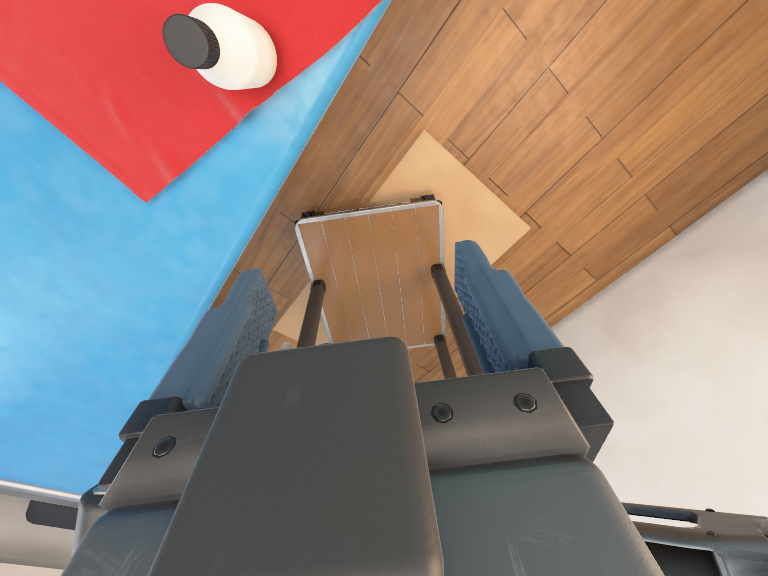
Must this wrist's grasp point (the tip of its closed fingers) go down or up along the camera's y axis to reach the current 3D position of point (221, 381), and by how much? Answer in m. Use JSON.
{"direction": "down", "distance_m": 0.037}

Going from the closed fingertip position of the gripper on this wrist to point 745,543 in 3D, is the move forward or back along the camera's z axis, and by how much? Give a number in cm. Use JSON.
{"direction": "forward", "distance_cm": 3.9}

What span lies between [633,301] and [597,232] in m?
0.38

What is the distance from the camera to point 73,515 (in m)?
1.24

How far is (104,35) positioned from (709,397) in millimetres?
1819

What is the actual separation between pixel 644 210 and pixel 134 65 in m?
1.77

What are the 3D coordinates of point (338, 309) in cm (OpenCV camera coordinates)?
(-20.8, 9.8, 141.0)

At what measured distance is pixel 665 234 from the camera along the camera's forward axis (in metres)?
1.44

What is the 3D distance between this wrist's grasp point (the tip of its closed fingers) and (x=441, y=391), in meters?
0.10

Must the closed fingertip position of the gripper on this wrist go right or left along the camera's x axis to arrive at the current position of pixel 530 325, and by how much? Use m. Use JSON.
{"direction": "right", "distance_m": 0.057}

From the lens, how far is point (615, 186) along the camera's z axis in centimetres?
129.9

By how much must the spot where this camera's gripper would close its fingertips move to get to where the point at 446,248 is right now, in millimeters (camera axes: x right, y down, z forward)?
(298, -176, 1259)

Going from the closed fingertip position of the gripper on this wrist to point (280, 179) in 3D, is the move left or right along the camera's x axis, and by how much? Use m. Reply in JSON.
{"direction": "left", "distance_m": 0.164}

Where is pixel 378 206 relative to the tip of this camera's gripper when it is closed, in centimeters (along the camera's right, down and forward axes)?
(-0.9, -30.5, 101.5)

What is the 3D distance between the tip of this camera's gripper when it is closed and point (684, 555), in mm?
303

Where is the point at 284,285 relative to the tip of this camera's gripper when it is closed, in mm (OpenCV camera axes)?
(-468, -7, 1329)

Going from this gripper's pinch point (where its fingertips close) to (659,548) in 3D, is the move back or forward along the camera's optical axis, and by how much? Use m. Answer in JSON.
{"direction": "forward", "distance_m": 0.071}

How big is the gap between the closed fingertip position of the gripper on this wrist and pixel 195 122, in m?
0.47

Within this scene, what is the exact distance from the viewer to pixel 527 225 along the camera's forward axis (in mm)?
1374

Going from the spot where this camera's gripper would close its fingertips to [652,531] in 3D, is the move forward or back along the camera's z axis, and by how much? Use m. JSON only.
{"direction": "forward", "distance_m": 0.065}
